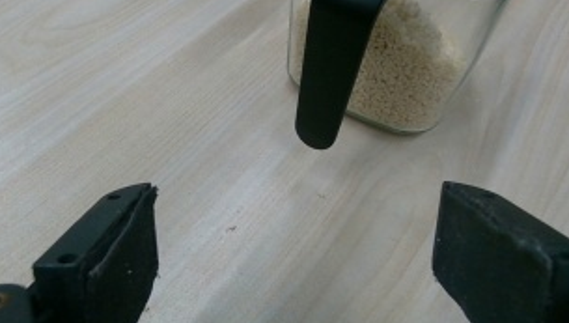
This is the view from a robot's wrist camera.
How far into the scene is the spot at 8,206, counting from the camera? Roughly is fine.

About 6 in.

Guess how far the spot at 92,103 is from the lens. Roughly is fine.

About 7 in.

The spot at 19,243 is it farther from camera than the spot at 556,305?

Yes.

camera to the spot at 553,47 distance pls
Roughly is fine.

About 8 in.

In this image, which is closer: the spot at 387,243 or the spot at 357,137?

The spot at 387,243.

